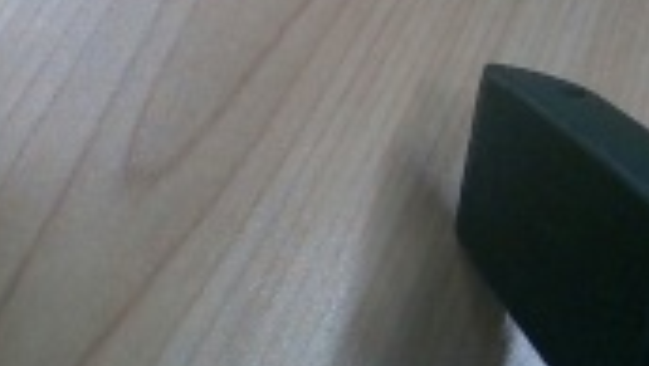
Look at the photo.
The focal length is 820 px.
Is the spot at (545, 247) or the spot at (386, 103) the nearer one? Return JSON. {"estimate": "spot at (545, 247)"}
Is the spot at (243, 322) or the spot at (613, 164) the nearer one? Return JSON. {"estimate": "spot at (613, 164)"}
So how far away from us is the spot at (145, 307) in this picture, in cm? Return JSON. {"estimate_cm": 10.3}
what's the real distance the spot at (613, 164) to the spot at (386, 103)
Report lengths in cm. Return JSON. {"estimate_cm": 4.9}
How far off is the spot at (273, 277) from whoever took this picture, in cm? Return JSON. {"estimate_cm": 10.9}
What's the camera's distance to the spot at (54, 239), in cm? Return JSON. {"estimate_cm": 10.4}
